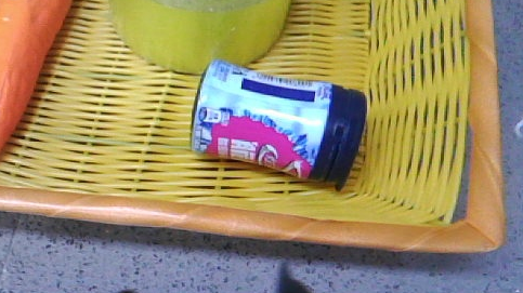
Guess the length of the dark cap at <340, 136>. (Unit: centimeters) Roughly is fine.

4 cm

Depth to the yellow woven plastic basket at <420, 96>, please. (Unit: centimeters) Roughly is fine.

27 cm

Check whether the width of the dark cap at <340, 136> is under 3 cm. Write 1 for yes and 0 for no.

1

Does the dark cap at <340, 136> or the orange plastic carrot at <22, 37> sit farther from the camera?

The orange plastic carrot

